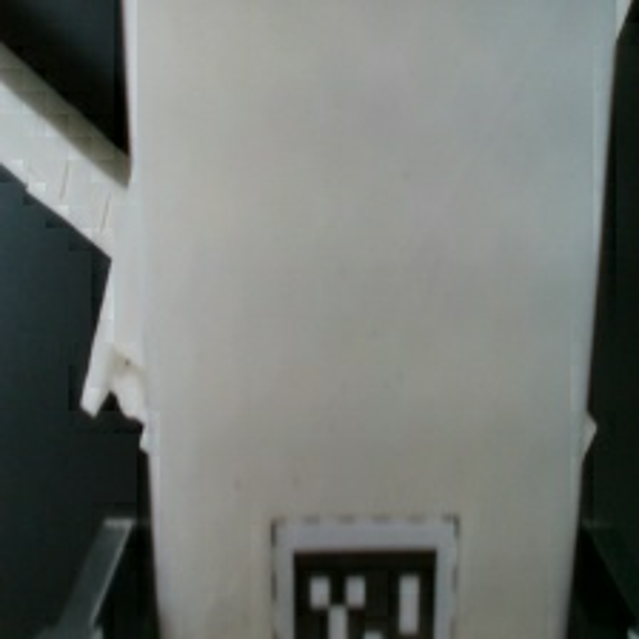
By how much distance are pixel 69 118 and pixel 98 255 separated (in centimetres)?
4.2

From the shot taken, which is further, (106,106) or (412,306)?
(106,106)

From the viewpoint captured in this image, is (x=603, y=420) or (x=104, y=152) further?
(x=603, y=420)

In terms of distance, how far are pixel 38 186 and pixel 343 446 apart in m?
0.219

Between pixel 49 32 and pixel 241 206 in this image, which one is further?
pixel 49 32

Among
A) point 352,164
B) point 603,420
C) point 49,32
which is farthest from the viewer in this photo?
point 603,420

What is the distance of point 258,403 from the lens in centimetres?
6.5

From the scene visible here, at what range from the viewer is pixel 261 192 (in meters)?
0.061

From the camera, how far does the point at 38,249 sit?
9.67 inches

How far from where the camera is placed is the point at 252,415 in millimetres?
65

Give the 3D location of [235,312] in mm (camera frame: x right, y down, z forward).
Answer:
(-12, 0, 63)

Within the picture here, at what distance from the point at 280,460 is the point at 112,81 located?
0.698 ft

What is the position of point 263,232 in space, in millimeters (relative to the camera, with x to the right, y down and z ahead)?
(-8, -6, 61)

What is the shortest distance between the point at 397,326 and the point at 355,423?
0.40 inches

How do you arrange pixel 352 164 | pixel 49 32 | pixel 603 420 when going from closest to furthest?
pixel 352 164 → pixel 49 32 → pixel 603 420

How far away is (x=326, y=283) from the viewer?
0.205 feet

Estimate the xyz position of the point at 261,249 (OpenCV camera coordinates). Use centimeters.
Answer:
(-0.9, -0.5, 6.2)

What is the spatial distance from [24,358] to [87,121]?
0.087 metres

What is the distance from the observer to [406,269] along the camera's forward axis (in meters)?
0.062

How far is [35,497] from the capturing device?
0.272 m

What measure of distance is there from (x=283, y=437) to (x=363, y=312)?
16mm

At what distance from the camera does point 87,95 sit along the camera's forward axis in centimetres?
23.5

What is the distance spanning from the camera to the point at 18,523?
0.276m
